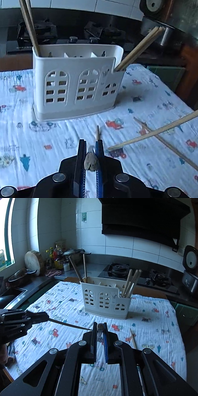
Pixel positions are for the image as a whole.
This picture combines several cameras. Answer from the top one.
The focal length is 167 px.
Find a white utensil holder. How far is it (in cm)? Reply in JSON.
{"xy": [77, 83], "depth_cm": 31.3}
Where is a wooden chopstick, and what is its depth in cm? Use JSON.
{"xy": [91, 162], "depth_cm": 11.7}
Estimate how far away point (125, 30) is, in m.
1.28
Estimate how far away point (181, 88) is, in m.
1.13
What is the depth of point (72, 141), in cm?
31.2
